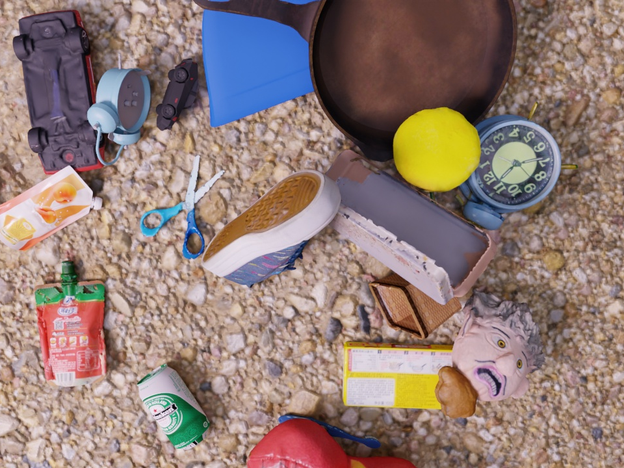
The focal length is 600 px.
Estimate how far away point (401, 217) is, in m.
0.600
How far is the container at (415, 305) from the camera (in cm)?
69.2
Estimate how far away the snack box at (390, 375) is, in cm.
73.7
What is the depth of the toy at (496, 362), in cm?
68.5
